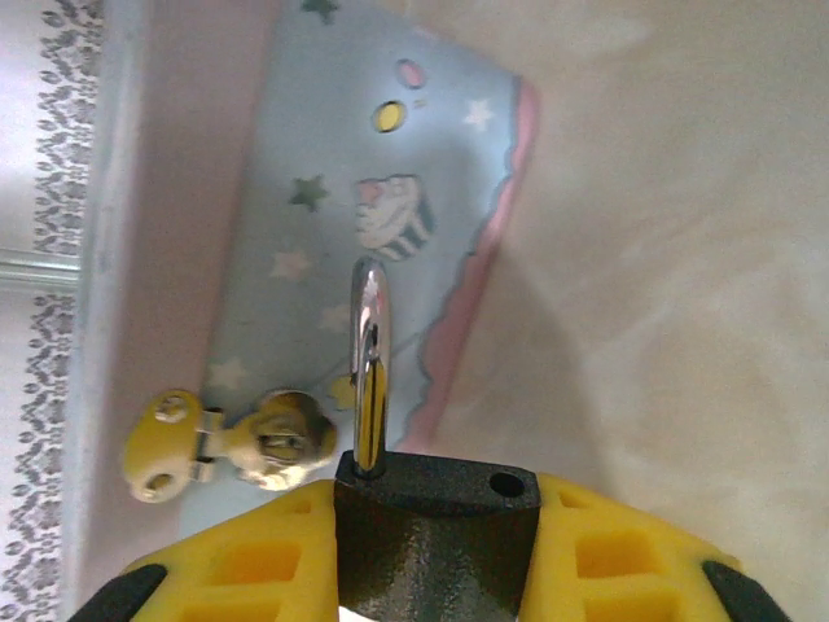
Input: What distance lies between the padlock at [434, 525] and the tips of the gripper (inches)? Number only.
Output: 0.6
